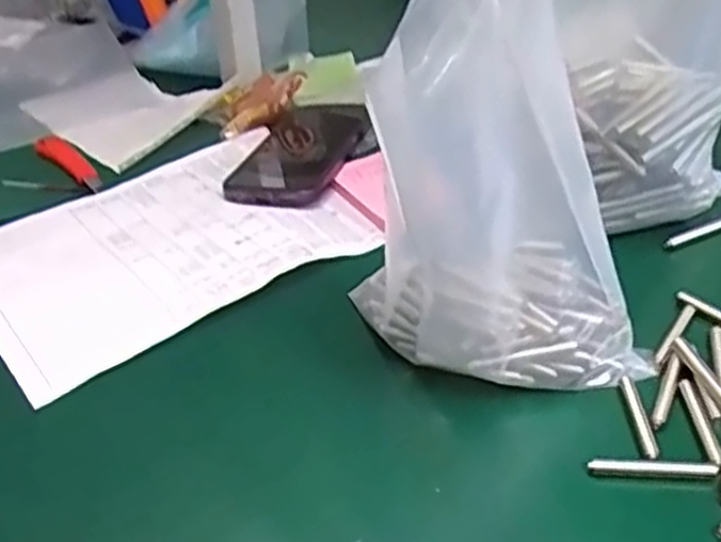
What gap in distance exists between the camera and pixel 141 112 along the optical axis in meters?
0.834

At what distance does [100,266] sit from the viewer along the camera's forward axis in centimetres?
62.6

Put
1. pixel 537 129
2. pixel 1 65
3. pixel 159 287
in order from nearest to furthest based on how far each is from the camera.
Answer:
1. pixel 537 129
2. pixel 159 287
3. pixel 1 65

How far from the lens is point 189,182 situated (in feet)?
2.265

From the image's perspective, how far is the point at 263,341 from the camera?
514mm

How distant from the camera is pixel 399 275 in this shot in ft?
1.580

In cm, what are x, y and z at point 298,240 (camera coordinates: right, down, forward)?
(-4.6, -2.1, 58.7)

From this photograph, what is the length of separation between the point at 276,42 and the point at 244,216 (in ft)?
1.042

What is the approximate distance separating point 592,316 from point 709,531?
0.418 ft

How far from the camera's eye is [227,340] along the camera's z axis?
0.512 m

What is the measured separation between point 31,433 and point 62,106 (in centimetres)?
53.8

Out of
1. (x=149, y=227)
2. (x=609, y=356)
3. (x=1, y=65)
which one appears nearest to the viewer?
(x=609, y=356)

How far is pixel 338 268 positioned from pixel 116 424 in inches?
7.11

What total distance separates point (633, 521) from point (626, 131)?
0.810 feet

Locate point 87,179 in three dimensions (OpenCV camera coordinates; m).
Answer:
(-0.238, -0.078, 0.704)

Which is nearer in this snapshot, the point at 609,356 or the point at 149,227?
the point at 609,356

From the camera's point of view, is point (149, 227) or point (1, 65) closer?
point (149, 227)

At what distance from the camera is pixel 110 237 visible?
0.615 m

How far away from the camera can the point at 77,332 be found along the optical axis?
2.147ft

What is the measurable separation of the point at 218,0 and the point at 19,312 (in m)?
0.380

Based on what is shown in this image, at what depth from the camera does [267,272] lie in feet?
1.823

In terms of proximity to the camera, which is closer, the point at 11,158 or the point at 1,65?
the point at 11,158

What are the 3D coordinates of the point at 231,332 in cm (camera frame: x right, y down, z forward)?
(-8.3, 4.0, 51.6)
